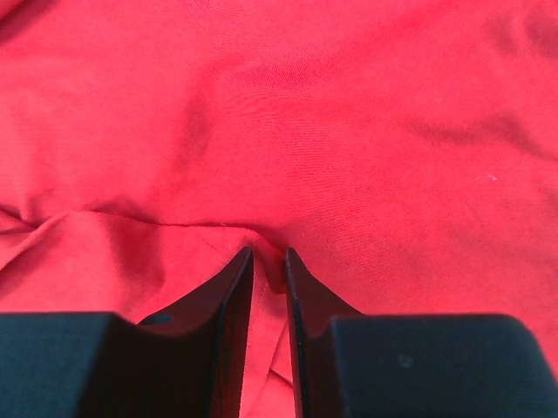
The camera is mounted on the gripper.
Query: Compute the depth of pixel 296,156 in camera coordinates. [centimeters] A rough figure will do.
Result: 14
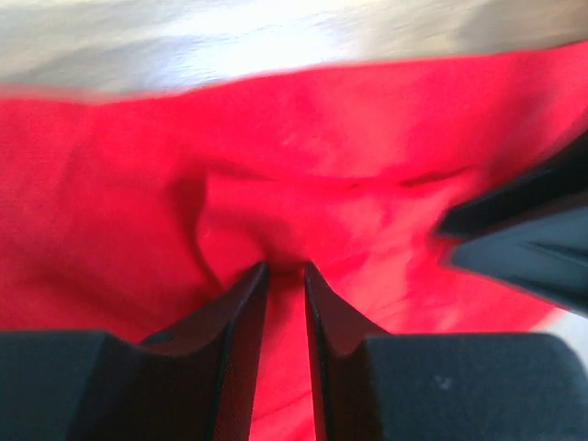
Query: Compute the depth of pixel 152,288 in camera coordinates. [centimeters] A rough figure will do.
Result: 13
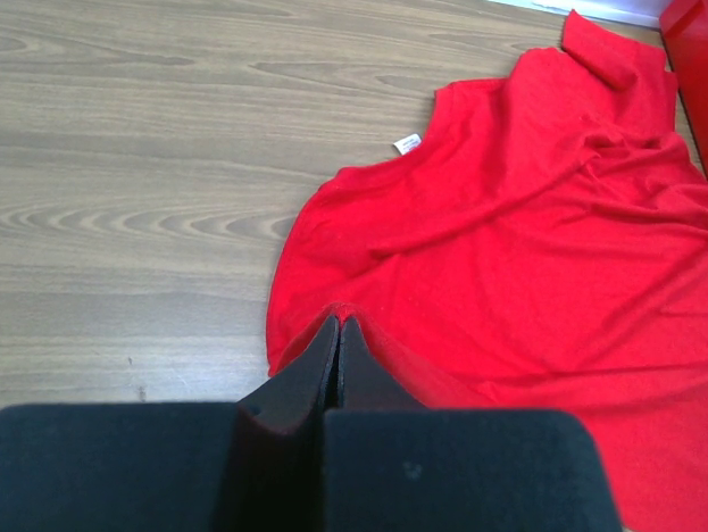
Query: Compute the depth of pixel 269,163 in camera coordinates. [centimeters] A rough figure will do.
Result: 39
